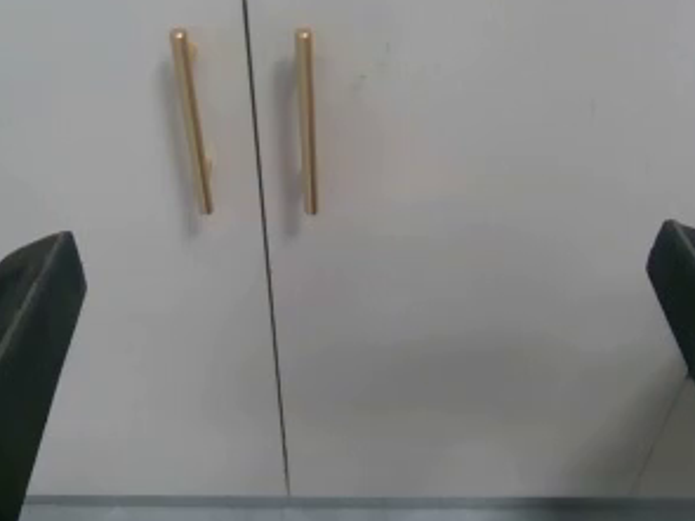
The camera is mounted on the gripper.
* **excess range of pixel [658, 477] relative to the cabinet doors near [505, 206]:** 28.3 centimetres.
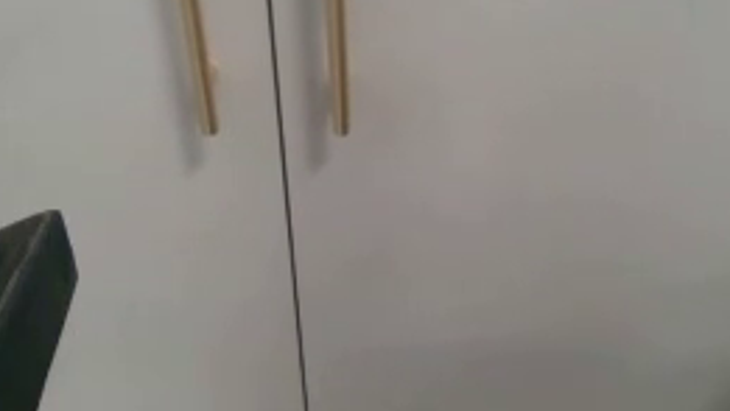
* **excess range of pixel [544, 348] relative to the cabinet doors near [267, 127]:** 14.4 centimetres.
